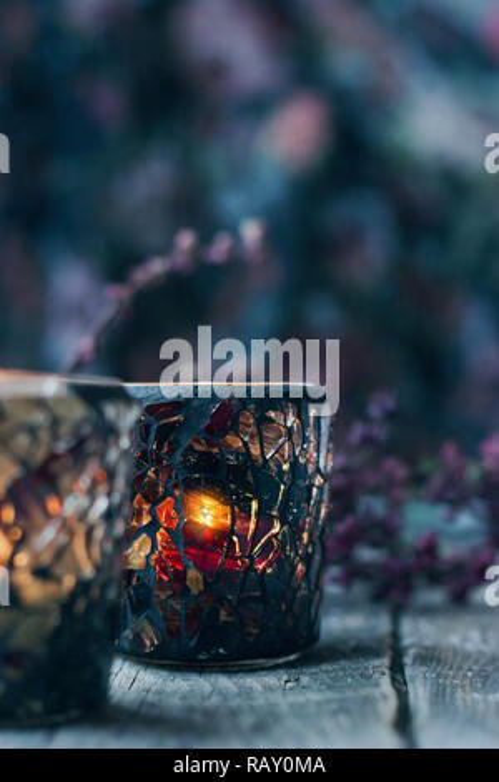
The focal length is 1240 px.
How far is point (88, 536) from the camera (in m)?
0.315
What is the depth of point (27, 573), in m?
0.308
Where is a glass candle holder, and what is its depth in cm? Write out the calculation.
Location: (225, 529)
Endpoints: (208, 663), (248, 396)
Apparent size = √((248 - 208)² + (663 - 396)²) = 270 px
Physical size ≈ 7.7 cm
Distance = focal length × physical size / apparent size = 1240 × 7.7 / 270 = 35.4 cm
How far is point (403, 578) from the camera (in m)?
0.445
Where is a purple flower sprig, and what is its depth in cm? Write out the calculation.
Location: (160, 275)
Endpoints: (65, 366), (260, 222)
Apparent size = √((260 - 65)² + (366 - 222)²) = 242 px
Physical size ≈ 8.7 cm
Distance = focal length × physical size / apparent size = 1240 × 8.7 / 242 = 44.6 cm
